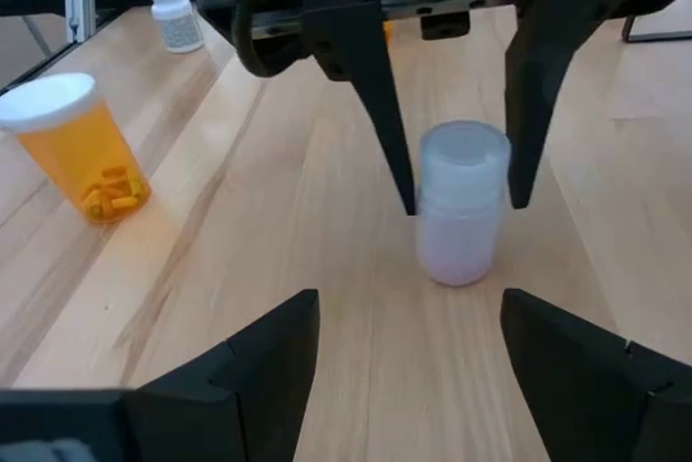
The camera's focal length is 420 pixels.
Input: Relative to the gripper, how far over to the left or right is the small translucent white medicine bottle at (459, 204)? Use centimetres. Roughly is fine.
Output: In the left-right direction, the small translucent white medicine bottle at (459, 204) is displaced from the claw by 2 cm to the right.
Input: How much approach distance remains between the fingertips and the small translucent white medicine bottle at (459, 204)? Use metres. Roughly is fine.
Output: Measured along the approach axis, the fingertips are short of the small translucent white medicine bottle at (459, 204) by 0.05 m.
